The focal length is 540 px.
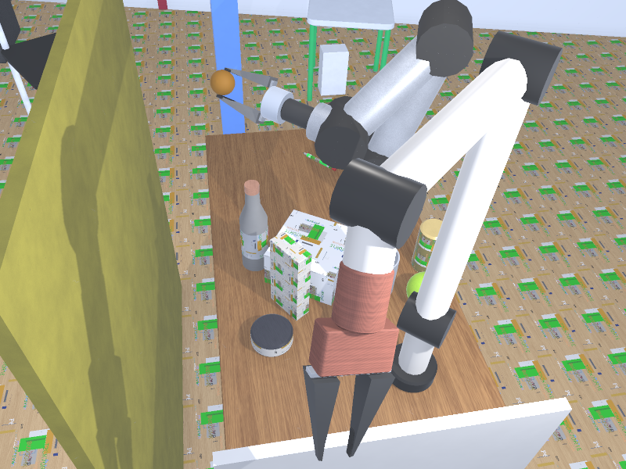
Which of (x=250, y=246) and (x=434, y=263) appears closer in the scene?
(x=434, y=263)

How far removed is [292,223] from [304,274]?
7.65 inches

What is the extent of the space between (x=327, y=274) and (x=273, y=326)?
15.1 centimetres

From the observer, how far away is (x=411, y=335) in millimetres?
948

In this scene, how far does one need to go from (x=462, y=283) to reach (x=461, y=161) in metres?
0.799

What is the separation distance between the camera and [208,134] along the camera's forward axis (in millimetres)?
2752

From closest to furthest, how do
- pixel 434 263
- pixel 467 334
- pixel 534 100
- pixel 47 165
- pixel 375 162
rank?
pixel 47 165, pixel 534 100, pixel 434 263, pixel 467 334, pixel 375 162

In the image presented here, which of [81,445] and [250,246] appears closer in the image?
[81,445]

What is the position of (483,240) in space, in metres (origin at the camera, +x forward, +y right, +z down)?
(2.292, 0.720, 0.025)

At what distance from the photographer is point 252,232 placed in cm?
113.8

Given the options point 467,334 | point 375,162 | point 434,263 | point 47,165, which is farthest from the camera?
point 375,162

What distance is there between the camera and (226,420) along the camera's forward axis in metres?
0.975

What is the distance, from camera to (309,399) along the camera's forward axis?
2.061 ft

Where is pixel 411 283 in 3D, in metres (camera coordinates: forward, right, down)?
(1.145, 0.208, 0.103)

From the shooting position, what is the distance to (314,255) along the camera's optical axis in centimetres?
114.4

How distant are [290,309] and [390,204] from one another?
2.076 ft

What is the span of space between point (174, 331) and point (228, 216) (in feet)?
1.708

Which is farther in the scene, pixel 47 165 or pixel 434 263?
pixel 434 263

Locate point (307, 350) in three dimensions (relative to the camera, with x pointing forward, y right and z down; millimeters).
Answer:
(1085, -10, 233)

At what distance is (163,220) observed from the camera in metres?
1.667

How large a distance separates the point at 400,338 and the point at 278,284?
0.274 meters

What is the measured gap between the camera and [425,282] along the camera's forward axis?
0.881 m

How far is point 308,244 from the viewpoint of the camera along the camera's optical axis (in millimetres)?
1166
